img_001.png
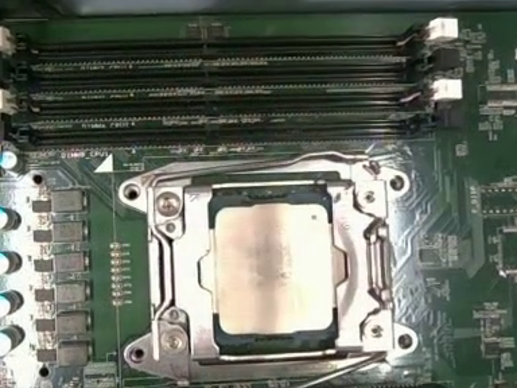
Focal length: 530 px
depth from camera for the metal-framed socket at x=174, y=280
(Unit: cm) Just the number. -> 17.9
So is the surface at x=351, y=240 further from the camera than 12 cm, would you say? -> Yes.
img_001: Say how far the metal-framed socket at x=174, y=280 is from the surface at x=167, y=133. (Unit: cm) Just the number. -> 5.2
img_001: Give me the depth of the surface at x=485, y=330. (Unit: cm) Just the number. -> 20.1
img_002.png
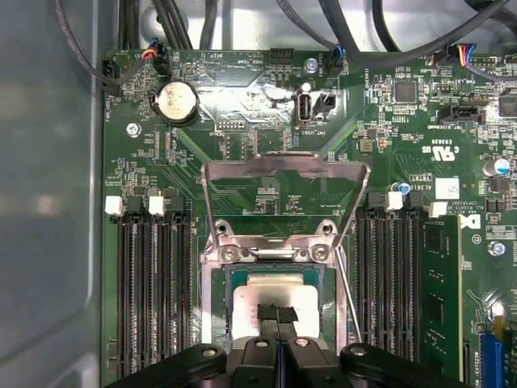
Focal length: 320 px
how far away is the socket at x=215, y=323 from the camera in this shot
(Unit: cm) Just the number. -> 16.6
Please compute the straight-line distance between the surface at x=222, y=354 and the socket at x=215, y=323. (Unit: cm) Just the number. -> 6.6
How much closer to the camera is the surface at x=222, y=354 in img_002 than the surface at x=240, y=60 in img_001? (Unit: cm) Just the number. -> 9.1
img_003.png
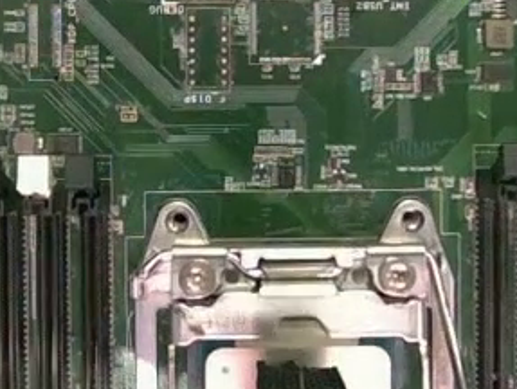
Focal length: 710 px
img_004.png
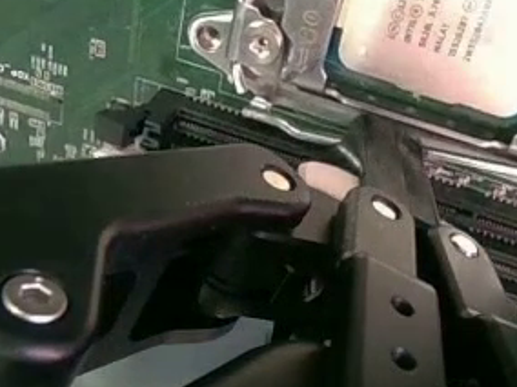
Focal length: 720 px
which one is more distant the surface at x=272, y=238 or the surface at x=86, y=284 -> surface at x=272, y=238
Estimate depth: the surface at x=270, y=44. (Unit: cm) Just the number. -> 15.0
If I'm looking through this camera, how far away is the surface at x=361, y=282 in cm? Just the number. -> 9.2
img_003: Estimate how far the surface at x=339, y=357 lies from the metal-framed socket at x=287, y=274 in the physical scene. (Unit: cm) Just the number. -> 2.2
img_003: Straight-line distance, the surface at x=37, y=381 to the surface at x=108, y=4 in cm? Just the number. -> 9.2
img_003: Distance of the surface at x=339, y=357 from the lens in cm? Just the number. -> 16.9
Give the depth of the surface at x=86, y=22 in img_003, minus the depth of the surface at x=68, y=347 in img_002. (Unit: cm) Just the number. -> 2.7
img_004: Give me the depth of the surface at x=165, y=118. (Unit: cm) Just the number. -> 16.1
